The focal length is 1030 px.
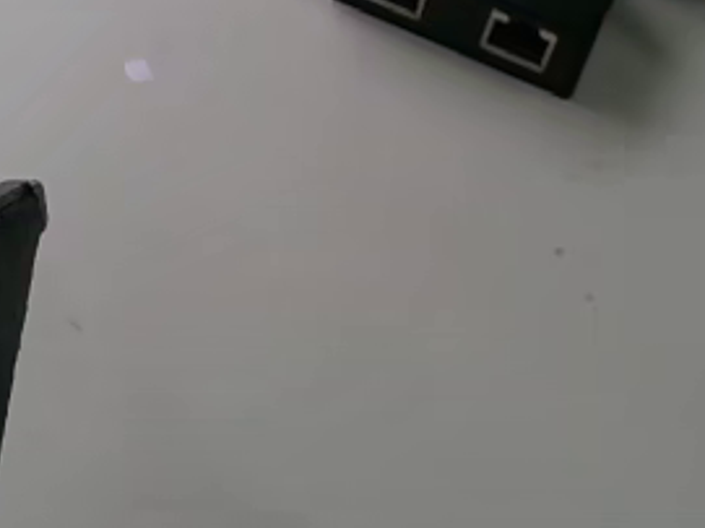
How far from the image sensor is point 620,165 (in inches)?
8.64

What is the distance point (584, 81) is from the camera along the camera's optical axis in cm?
22.9

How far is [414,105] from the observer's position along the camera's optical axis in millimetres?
220

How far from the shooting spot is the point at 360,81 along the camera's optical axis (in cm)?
22.1

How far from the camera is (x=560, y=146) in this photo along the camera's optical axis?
22.0 cm

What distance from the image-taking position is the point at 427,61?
0.743 ft

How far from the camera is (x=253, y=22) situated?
0.737 feet

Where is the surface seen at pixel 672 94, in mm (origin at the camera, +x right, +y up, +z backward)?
(71, 38, -231)

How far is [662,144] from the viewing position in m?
0.22

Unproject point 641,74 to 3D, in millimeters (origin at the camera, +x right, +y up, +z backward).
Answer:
(65, 43, -232)

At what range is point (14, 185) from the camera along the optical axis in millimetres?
96
